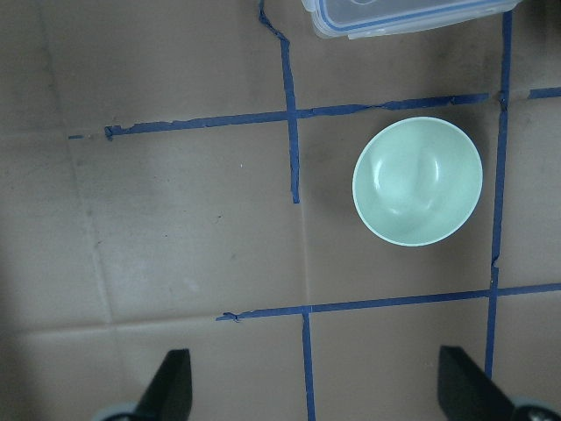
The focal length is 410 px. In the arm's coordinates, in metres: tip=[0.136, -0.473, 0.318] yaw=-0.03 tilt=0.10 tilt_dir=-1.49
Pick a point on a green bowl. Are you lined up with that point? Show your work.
Green bowl: at (417, 177)
Spot straight below the gripper: (290, 207)
Offset right in the image ≈ 0.146 m
Offset up in the image ≈ 0.032 m
Image right, in the arm's axes = (cos(yaw), sin(yaw)) = (cos(-0.03), sin(-0.03)) = (1.000, -0.030)
Image up, in the arm's axes = (-sin(yaw), cos(yaw)) = (0.030, 1.000)
Move = offset right * image right + offset up * image up = 0.146 * (1.000, -0.030) + 0.032 * (0.030, 1.000) = (0.147, 0.028) m
Target = tip + move = (0.136, -0.473) + (0.147, 0.028) = (0.283, -0.445) m
Distance to move = sqrt(0.147^2 + 0.028^2) = 0.150 m
Lined up (within 0.02 m)? 0.150 >= 0.02, so no
